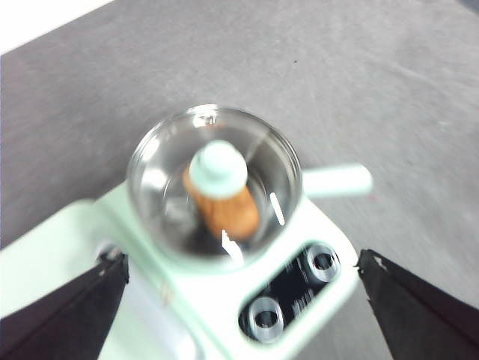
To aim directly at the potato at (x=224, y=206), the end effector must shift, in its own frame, down.
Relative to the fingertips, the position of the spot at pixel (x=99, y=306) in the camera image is lower.
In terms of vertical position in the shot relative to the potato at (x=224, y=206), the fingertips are further down.
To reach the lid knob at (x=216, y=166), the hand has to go left.
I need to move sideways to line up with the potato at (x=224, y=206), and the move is 2.0 cm to the left.
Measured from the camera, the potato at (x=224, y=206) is 30.5 cm away.
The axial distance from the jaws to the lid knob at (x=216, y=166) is 15.2 cm.
